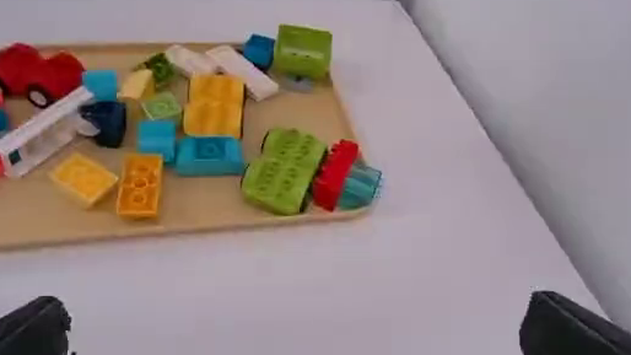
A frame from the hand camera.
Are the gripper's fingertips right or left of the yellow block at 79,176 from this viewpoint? right
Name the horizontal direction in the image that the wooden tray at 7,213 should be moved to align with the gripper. right
